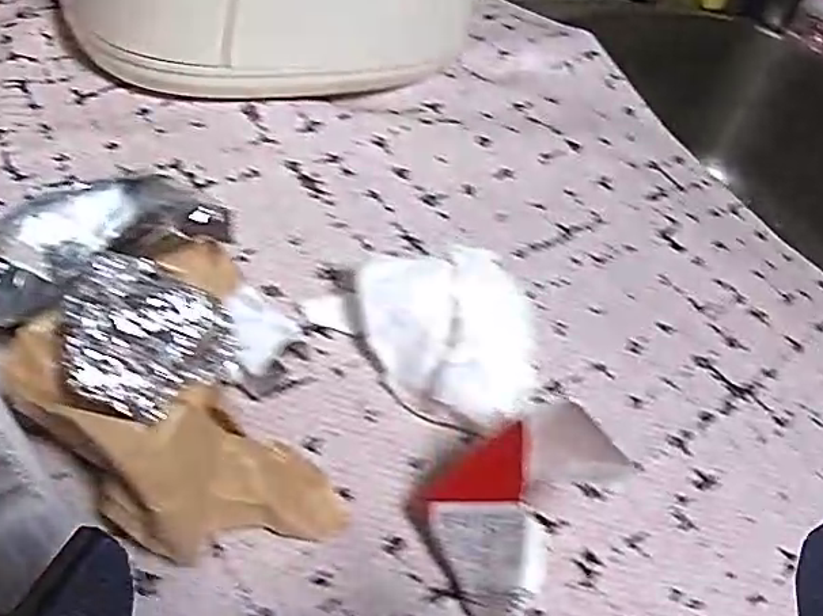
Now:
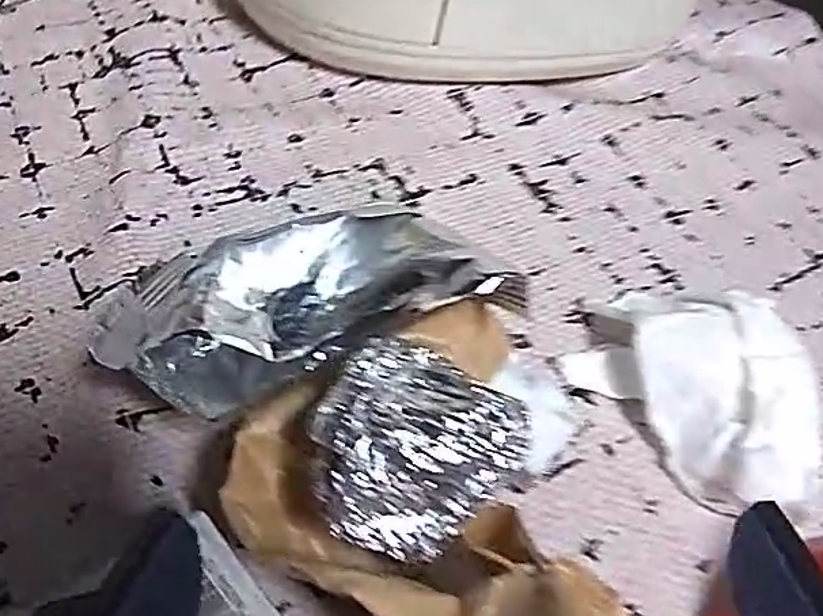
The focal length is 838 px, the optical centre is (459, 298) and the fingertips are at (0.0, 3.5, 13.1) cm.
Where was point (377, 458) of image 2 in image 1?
[100, 327]
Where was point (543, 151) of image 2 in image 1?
[319, 151]
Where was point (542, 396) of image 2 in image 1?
[266, 317]
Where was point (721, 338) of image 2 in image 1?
[438, 281]
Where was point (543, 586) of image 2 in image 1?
[254, 460]
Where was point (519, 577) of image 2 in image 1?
[230, 448]
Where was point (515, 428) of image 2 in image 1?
[207, 312]
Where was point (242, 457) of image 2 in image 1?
[23, 349]
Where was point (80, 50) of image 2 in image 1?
out of view
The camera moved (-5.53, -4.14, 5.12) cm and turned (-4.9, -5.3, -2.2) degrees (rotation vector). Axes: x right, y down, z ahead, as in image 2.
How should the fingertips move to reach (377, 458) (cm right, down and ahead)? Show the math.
Same point in image 1: (100, 327)
Lens distortion: large, but it has little effect on this depth
Corrected for the turn = (100, 327) rotated by (4.9, 5.3, 2.2) degrees = (189, 244)
Parallax in y = 244 - 458 = -214 px
Pixels from centre = 244 - 298 = -54 px
Depth = (focal length × move down - pixels from centre × move ahead) / parallax = (838 × (-4.14) - (-54) × 5.12) / (-214) = (-3469.32 - (-276.48)) / (-214) = -3192.84 / (-214) = 14.9 cm
Right of the camera = (x - centre x) × depth / focal length = (377 - 459) × 14.9 / 838 = -1.5 cm
Down from the camera = (y - centre y) × depth / focal length = (458 - 298) × 14.9 / 838 = 2.8 cm
From the fingertips = (right, down, depth) - fingertips = (-1.5, 2.8, 14.9) - (0.0, 3.5, 13.1) = (-1.5, -0.7, 1.8) cm
Between the fingers? no
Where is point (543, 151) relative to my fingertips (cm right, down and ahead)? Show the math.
Same point in image 1: (319, 151)
Lens distortion: small
Corrected for the turn = (319, 151) rotated by (4.9, 5.3, 2.2) degrees = (403, 74)
Parallax in x = 403 - 543 = -140 px
Pixels from centre = 403 - 459 = -56 px
Depth = (focal length × move right - pixels from centre × move ahead) / parallax = (838 × (-5.53) - (-56) × 5.12) / (-140) = (-4634.14 - (-286.72)) / (-140) = -4347.42 / (-140) = 31.1 cm
Right of the camera = (x - centre x) × depth / focal length = (543 - 459) × 31.1 / 838 = 3.1 cm
Down from the camera = (y - centre y) × depth / focal length = (151 - 298) × 31.1 / 838 = -5.5 cm
From the fingertips = (right, down, depth) - fingertips = (3.1, -5.5, 31.1) - (0.0, 3.5, 13.1) = (3.1, -9.0, 18.0) cm
Between the fingers? no
